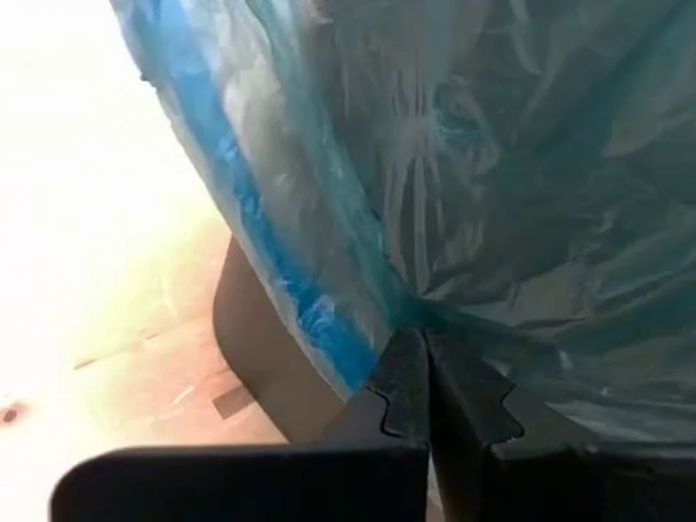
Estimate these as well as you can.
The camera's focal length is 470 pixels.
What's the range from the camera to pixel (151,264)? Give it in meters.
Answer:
0.217 m
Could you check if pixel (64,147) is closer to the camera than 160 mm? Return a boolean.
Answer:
false
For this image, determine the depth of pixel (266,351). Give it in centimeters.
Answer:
18.9 cm
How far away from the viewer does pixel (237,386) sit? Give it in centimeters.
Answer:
21.2 cm
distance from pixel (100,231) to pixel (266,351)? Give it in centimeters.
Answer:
9.3 cm
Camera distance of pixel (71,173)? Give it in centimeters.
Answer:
21.8 cm
